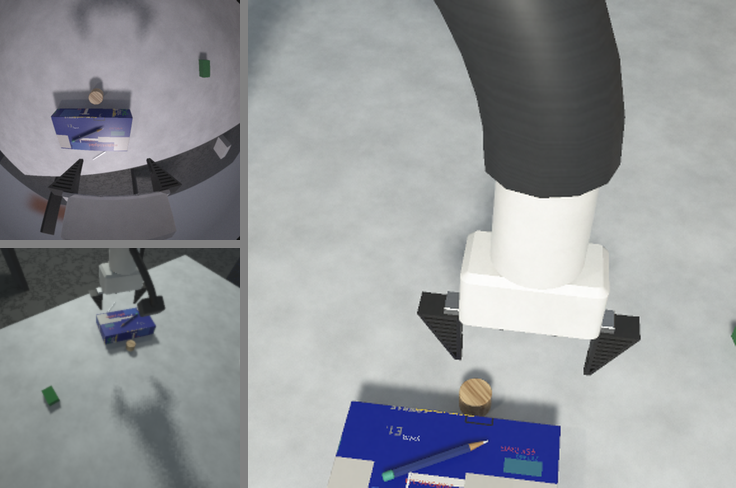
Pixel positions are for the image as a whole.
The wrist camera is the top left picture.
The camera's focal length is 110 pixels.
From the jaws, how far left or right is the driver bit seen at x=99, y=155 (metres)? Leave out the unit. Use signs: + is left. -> 0.039
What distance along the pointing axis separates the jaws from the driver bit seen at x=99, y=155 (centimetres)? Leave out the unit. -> 14.2
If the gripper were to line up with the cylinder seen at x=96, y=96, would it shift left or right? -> left
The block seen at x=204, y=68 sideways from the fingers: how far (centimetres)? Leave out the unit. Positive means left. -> -21.6
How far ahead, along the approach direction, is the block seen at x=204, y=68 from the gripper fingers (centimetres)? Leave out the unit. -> 10.9
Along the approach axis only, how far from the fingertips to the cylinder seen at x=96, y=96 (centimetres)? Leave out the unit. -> 11.1
